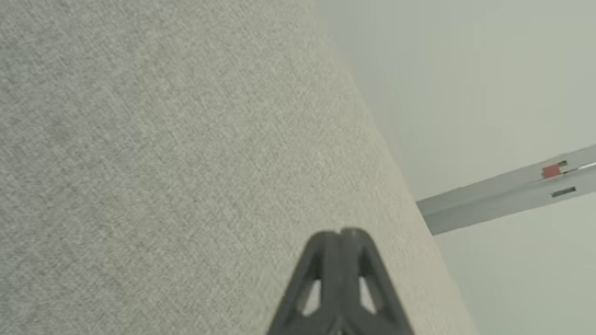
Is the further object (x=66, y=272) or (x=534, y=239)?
(x=534, y=239)

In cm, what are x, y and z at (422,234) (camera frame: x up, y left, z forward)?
(-6.0, -11.1, 46.8)

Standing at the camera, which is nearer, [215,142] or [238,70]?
[215,142]

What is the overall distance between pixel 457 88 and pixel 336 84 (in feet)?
1.30

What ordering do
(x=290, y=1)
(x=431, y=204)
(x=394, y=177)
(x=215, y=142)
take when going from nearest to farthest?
(x=215, y=142) < (x=290, y=1) < (x=394, y=177) < (x=431, y=204)

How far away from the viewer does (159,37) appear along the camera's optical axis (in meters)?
0.24

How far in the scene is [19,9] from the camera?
19.0 centimetres

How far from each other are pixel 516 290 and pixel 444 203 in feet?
0.68

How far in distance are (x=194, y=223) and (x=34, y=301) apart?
0.07 m

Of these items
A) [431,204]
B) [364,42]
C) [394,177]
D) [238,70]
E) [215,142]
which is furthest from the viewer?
[431,204]

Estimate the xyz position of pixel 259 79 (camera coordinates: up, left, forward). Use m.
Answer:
(0.049, 0.021, 0.307)

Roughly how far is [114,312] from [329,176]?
0.603 ft

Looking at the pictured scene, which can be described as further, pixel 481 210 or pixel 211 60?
pixel 481 210

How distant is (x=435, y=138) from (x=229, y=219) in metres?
0.61

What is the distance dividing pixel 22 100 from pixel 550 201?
779 millimetres

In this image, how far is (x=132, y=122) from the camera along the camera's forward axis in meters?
0.21

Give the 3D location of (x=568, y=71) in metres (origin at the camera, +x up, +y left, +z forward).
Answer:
(0.128, -0.360, 0.706)

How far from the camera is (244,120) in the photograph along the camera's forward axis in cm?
27.8

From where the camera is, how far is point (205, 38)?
0.903ft

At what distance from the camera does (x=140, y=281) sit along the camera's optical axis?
191mm

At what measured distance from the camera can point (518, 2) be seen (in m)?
0.69

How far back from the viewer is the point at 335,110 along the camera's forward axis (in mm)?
390

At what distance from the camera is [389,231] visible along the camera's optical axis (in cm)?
40.0
